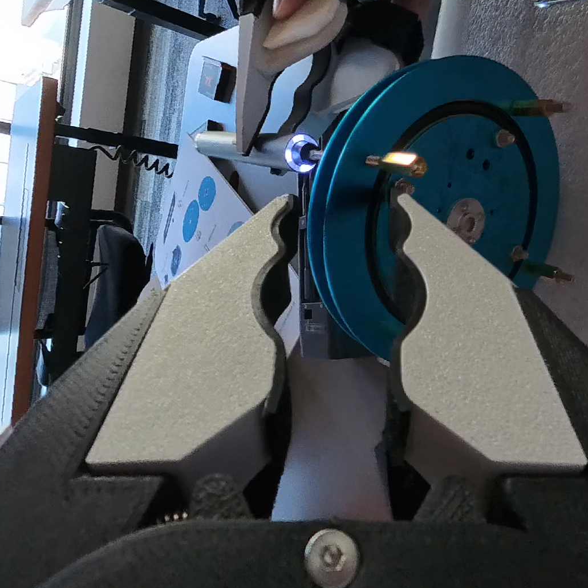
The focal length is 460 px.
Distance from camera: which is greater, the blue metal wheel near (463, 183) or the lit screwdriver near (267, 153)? lit screwdriver
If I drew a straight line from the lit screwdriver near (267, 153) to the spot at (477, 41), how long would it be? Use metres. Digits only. 0.131
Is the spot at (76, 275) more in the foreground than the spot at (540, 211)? No
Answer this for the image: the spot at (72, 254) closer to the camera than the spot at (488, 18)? No
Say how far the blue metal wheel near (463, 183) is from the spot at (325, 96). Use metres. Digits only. 0.098
